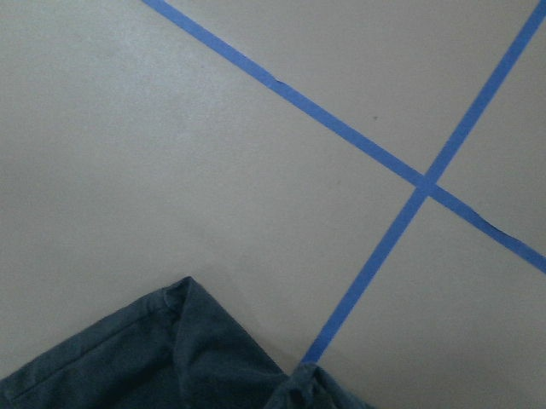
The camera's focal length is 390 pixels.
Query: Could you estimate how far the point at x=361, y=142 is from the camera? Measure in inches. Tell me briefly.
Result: 11.3 in, roughly.
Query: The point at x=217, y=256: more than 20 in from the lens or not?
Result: no
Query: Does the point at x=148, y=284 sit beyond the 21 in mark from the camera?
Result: no
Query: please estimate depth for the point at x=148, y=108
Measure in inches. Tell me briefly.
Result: Maybe 11.6 in.
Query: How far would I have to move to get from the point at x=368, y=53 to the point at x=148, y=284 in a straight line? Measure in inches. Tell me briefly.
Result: Around 9.2 in, point to point.
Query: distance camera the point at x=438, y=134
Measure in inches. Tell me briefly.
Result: Roughly 11.3 in from the viewpoint.
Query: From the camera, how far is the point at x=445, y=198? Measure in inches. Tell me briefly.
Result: About 11.1 in.
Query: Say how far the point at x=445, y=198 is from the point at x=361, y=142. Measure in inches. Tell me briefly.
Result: Approximately 2.8 in.
